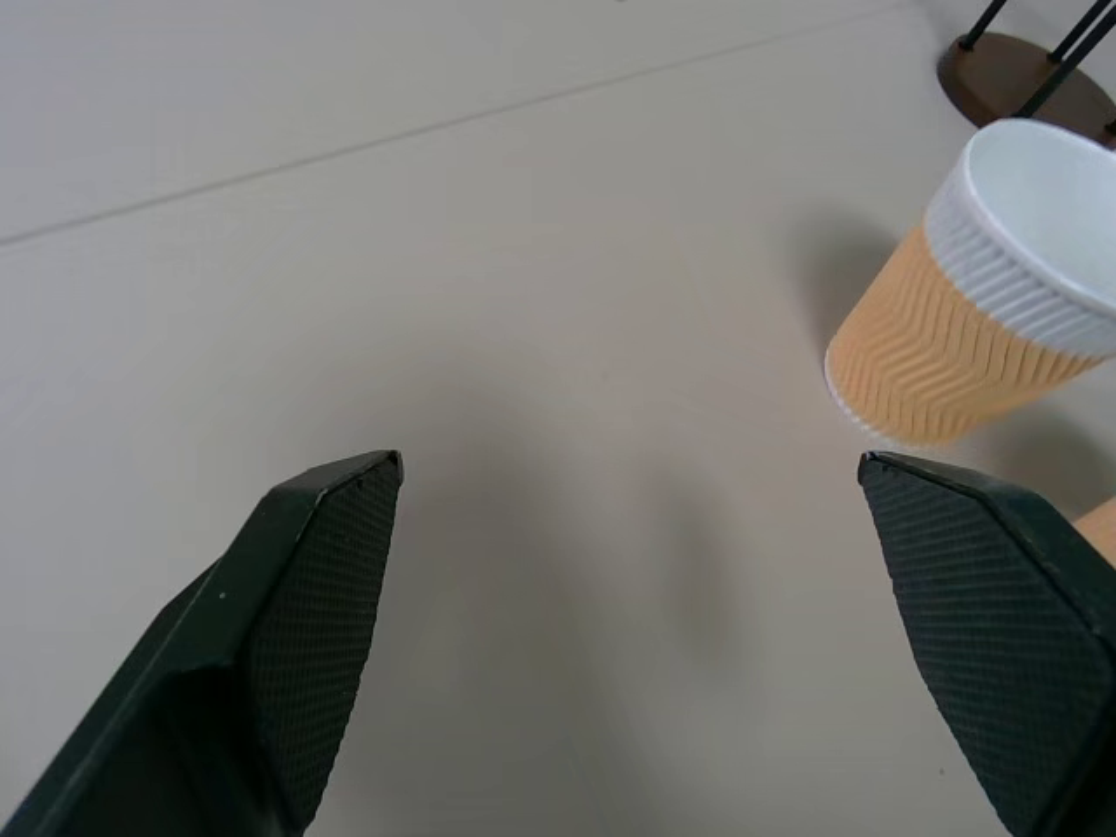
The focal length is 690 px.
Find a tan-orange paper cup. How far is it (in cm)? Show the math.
Pixel: (989, 306)
Edge pixels: (908, 235), (1093, 363)
Apparent span = √((1093 - 908)² + (363 - 235)²) = 225 px
Real span ≈ 5.9 cm
Depth = focal length · real span / apparent span = 690 · 5.9 / 225 = 18.1 cm
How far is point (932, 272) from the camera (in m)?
0.19
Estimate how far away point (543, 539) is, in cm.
19.1
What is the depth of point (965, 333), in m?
0.19
